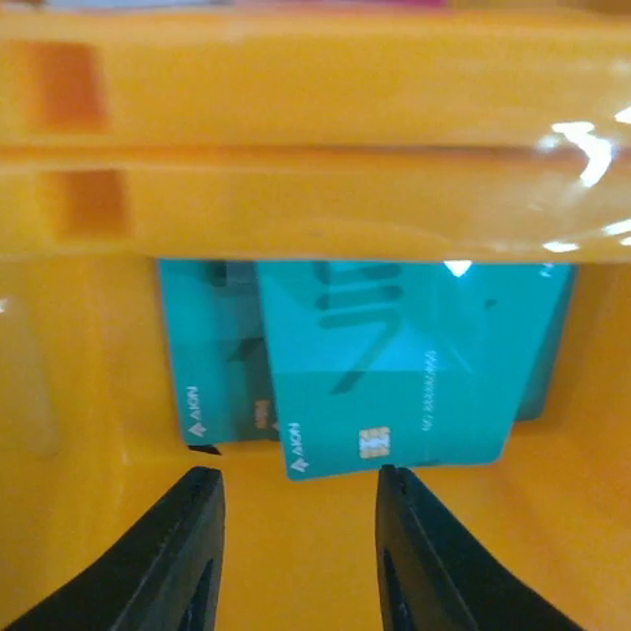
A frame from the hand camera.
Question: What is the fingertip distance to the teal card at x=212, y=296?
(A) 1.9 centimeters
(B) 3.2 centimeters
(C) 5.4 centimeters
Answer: (C)

